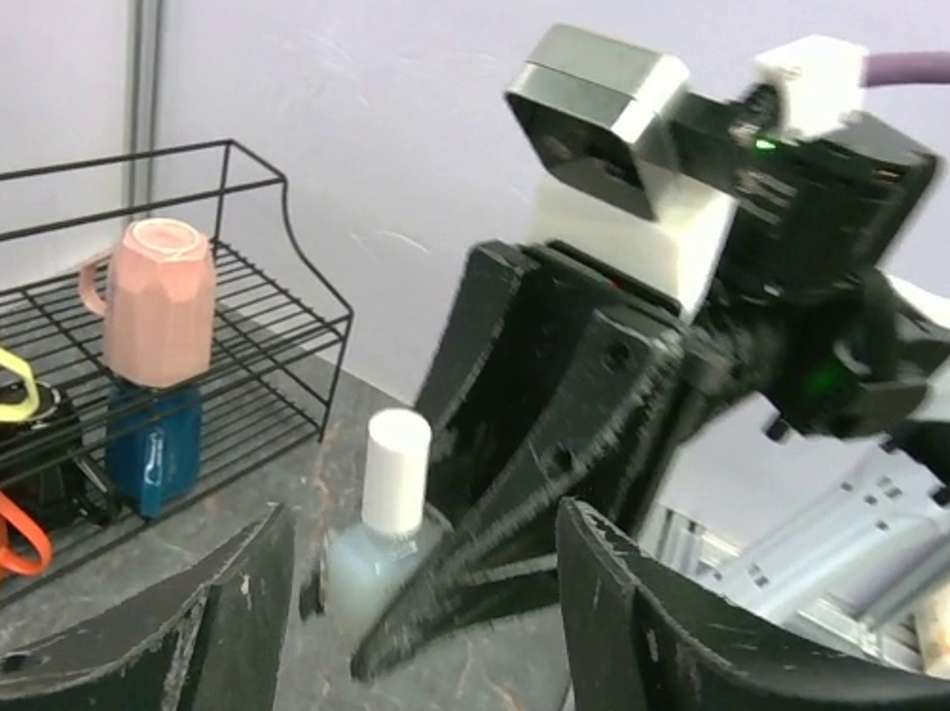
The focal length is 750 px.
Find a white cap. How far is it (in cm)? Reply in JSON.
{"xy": [399, 435], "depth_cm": 18.3}
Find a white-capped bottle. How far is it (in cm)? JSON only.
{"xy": [370, 558], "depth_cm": 20.1}
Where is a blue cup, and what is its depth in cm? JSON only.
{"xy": [154, 425], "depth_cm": 60.2}
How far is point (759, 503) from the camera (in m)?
0.85
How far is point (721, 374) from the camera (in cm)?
19.6
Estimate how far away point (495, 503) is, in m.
0.21
